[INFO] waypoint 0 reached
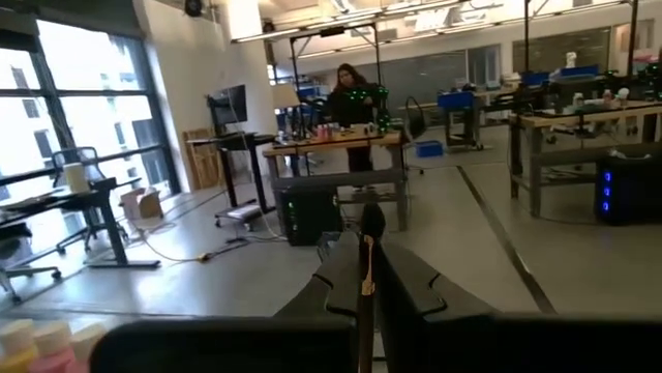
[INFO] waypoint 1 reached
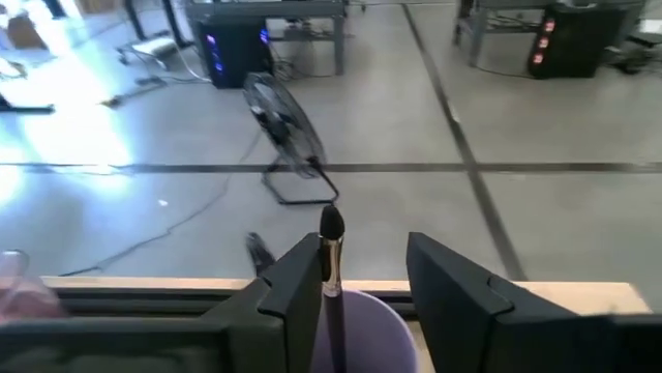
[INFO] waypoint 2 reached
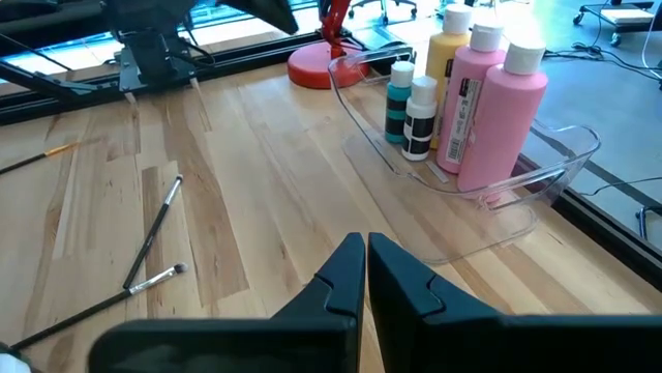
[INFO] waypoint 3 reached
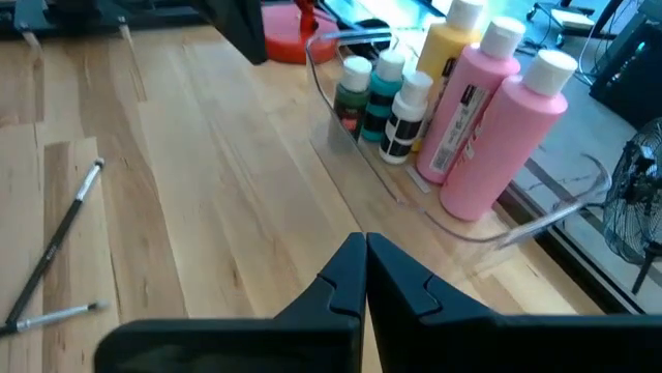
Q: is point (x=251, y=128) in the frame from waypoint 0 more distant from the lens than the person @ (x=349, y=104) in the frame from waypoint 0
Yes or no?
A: Yes
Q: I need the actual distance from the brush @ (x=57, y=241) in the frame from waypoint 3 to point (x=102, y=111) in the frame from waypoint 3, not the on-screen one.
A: About 0.17 m
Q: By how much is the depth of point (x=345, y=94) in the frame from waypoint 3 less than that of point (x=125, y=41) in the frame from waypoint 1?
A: 3.27 m
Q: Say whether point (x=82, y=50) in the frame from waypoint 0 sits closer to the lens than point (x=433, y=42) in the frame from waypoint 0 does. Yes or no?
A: Yes
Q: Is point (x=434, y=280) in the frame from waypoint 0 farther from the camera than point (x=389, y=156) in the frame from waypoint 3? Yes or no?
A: No
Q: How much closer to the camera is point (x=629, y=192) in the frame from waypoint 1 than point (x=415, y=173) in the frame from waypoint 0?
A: 3.29 m
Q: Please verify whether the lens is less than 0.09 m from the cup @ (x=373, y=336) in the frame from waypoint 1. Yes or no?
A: No
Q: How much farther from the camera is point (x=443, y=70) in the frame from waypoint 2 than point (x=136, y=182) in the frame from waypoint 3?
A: 0.05 m
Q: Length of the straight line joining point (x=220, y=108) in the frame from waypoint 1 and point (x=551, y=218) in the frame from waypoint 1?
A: About 2.19 m
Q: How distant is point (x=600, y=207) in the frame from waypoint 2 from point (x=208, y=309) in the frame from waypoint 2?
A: About 0.39 m
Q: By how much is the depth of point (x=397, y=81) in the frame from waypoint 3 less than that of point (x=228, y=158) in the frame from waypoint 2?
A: 0.10 m
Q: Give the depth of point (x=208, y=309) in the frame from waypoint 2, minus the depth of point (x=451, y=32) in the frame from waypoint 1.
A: -3.34 m
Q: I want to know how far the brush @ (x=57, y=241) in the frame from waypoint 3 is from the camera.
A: About 0.26 m
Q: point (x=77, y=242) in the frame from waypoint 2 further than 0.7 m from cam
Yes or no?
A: No
